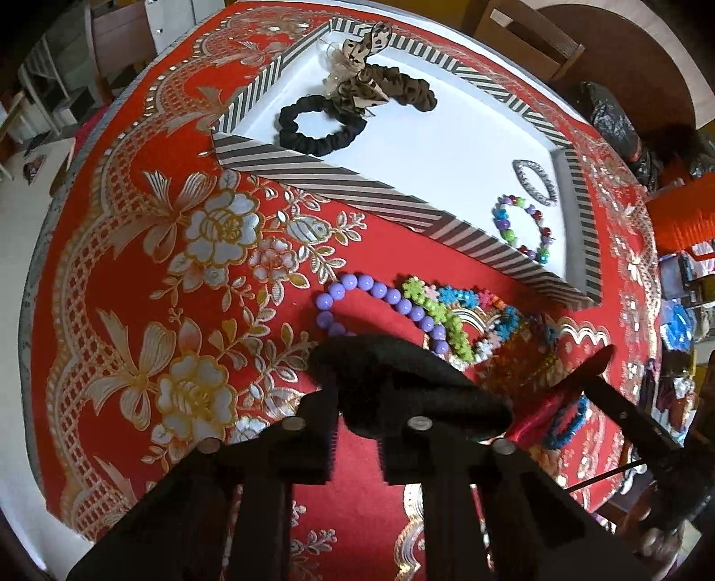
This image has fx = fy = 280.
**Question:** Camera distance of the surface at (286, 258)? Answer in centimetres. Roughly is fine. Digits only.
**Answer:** 16

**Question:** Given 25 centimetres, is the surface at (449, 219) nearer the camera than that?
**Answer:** yes

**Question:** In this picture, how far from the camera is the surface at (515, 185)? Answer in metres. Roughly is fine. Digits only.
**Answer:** 0.22

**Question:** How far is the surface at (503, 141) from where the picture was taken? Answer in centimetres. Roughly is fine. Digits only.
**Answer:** 23

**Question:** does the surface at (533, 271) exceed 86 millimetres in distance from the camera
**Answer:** yes

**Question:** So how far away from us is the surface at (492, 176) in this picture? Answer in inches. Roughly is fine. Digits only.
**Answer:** 8

